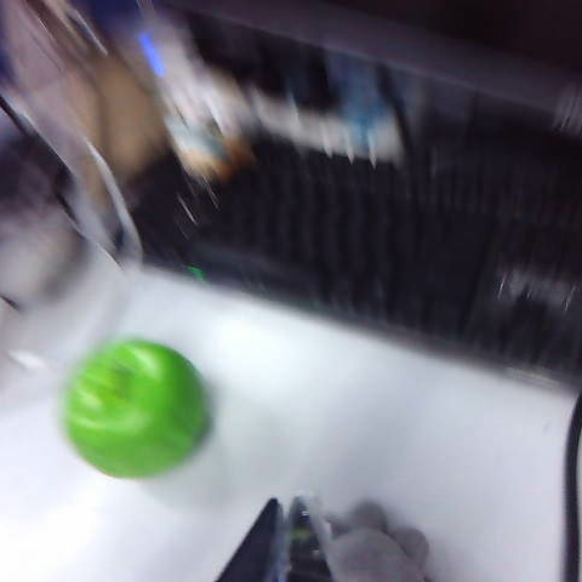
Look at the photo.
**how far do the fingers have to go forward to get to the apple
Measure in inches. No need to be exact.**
Approx. 6 in

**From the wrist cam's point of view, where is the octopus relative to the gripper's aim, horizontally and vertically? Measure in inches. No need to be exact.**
Right 1 in; down 7 in

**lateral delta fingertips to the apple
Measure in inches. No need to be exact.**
Left 4 in

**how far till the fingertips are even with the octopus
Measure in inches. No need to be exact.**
Approx. 4 in

